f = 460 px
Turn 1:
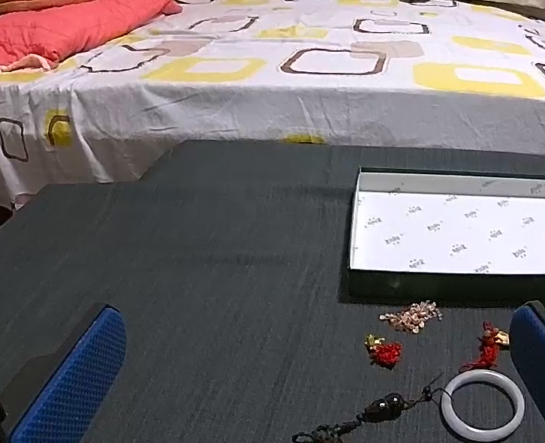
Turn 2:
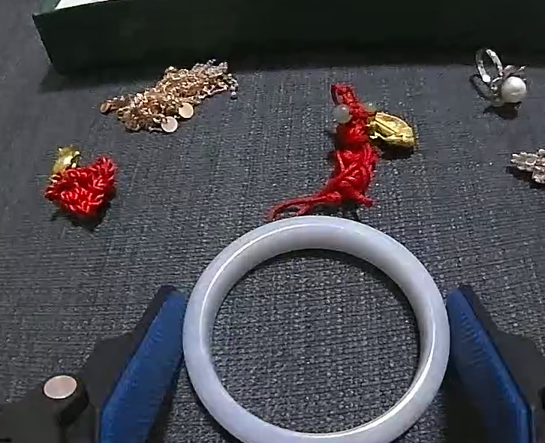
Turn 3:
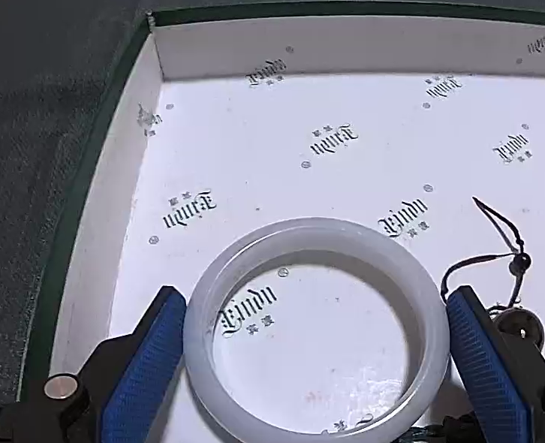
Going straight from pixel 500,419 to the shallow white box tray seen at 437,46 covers 16 centimeters.
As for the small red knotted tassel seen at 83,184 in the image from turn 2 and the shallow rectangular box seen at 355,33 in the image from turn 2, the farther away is the shallow rectangular box.
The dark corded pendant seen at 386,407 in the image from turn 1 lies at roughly 33 centimeters from the camera.
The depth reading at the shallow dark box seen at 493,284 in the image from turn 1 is 41 centimeters.
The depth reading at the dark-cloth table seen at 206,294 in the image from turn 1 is 47 centimeters.
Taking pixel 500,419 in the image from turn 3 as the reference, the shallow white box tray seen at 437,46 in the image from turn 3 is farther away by 11 centimeters.
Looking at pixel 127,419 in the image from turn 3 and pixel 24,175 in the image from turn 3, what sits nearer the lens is pixel 127,419 in the image from turn 3.
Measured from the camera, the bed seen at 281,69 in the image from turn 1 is 93 centimeters away.
